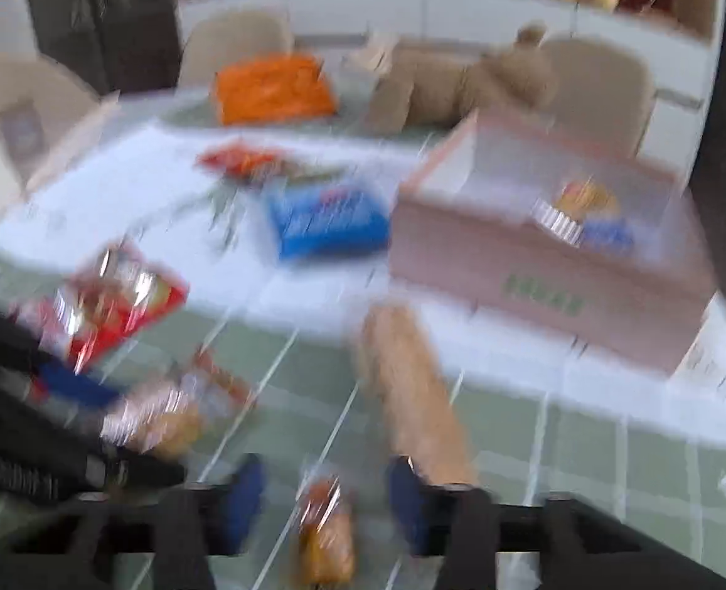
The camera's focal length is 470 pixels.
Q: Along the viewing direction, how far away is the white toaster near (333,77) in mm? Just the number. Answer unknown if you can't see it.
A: unknown
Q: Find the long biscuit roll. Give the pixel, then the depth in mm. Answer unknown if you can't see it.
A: (415,396), 192mm
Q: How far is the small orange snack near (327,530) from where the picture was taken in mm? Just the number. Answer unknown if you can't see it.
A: 155
